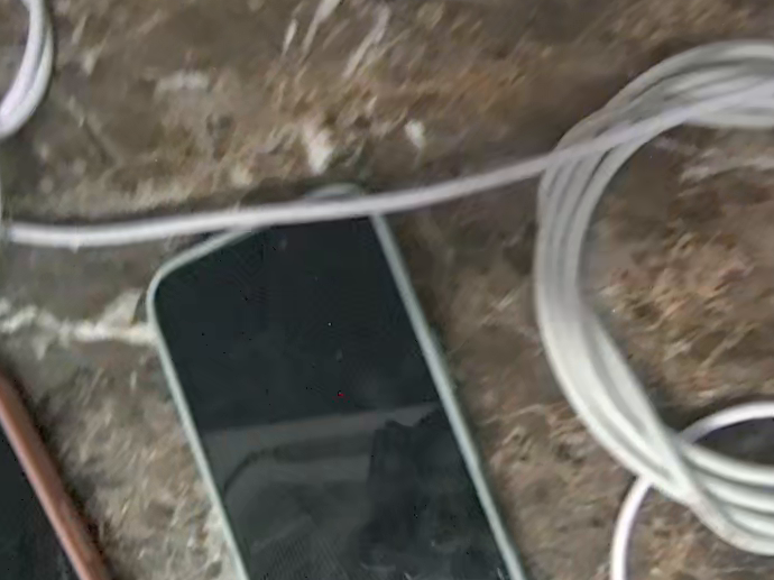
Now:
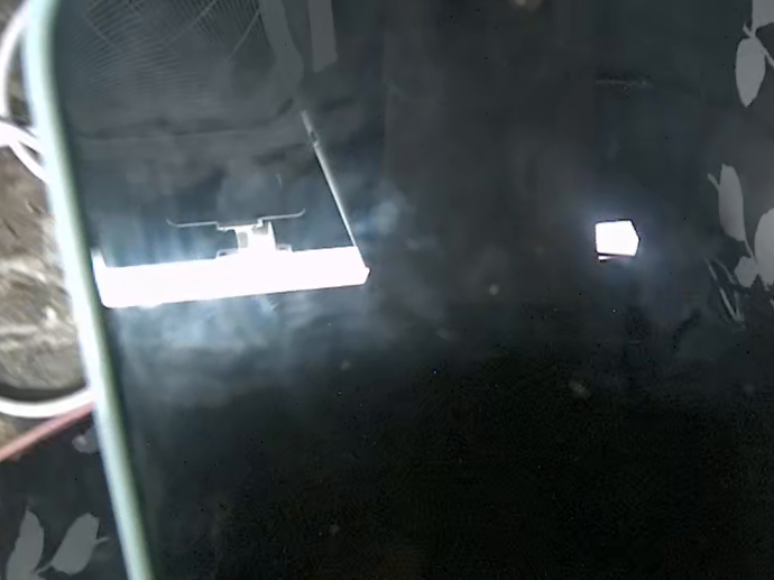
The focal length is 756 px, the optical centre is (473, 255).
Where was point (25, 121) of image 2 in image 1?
out of view
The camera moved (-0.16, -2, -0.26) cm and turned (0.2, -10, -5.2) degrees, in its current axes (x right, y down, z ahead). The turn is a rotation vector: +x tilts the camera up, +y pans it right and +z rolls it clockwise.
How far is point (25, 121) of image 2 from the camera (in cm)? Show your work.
Match in image 1: out of view, so can't triangulate
Estimated depth ≈ 27.8 cm
